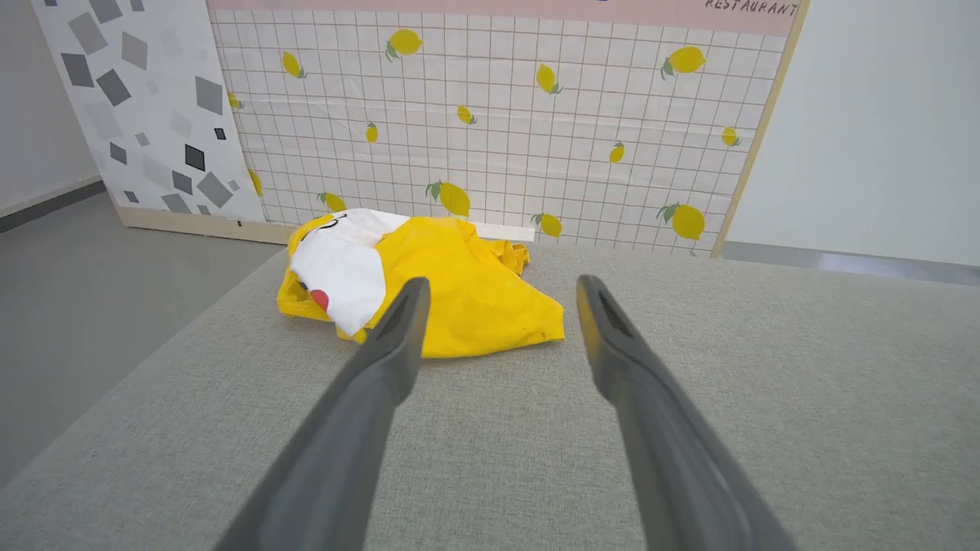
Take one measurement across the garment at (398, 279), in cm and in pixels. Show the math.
Real size ≈ 22.9 cm
Endpoints: (289, 257), (562, 312)
Apparent size = √((562 − 289)² + (312 − 257)²) = 278 px
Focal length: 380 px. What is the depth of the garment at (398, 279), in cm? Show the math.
Distance from the camera = focal length × real size ÷ apparent size = 380 × 22.9 ÷ 278 = 31.3 cm
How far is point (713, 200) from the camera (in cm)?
88.2
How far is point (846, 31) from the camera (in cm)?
80.1
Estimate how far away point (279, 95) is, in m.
0.903
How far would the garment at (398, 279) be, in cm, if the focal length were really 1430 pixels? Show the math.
Distance from the camera = focal length × real size ÷ apparent size = 1430 × 22.9 ÷ 278 = 117.8 cm
